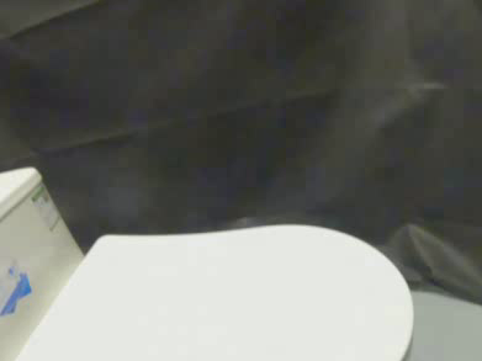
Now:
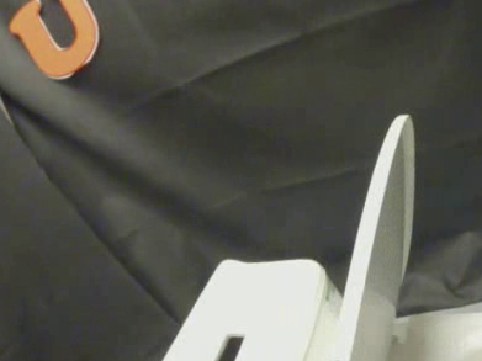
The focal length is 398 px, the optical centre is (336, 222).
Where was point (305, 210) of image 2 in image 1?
[80, 172]
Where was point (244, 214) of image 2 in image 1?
hidden
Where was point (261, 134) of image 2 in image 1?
[52, 94]
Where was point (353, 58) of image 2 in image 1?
[138, 25]
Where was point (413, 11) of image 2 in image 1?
out of view
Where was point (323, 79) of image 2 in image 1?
[110, 43]
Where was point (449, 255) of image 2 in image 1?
hidden
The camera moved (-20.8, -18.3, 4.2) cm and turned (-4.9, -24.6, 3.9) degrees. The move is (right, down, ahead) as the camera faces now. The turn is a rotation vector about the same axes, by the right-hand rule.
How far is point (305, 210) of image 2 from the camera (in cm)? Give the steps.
Match in image 1: (80, 172)
Lens distortion: too large to triangulate
Depth by eye ≈ 118.0 cm
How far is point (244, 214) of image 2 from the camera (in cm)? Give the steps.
Match in image 1: hidden, so can't triangulate
Depth by eye ≈ 124.8 cm
